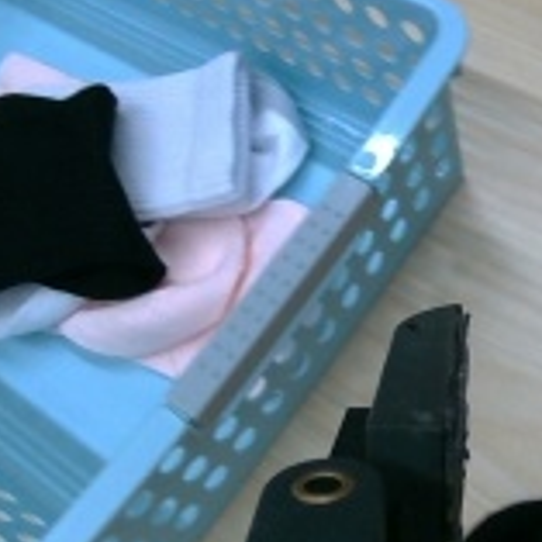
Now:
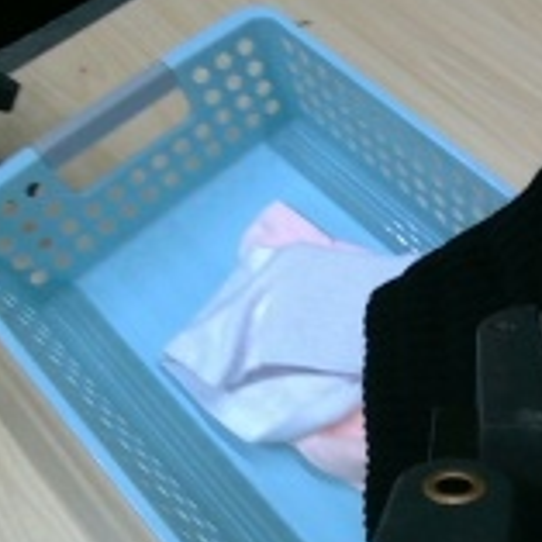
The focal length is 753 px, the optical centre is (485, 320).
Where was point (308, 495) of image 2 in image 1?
[87, 387]
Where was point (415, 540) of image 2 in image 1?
on the gripper
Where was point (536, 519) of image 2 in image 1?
on the gripper
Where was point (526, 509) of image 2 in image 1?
on the gripper
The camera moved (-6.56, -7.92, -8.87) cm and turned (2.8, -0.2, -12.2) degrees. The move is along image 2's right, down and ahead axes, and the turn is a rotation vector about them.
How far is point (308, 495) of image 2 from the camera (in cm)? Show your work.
In image 1: (87, 387)
Lens distortion: small
With the camera's turn undone = (87, 387) rotated by (-2.8, 0.2, 12.2) degrees = (80, 338)
Parallax in x = 80 − 308 = -228 px
Pixels from centre = 80 − 485 = -405 px
Depth = (focal length × move right − pixels from centre × move ahead) / parallax = (753 × (-6.56) − (-405) × (-8.87)) / (-228) = (-4939.68 − 3592.35) / (-228) = -8532.03 / (-228) = 37.4 cm
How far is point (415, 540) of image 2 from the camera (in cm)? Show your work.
In image 1: it moves with the camera, so can't triangulate
Estimated depth ≈ 6.4 cm
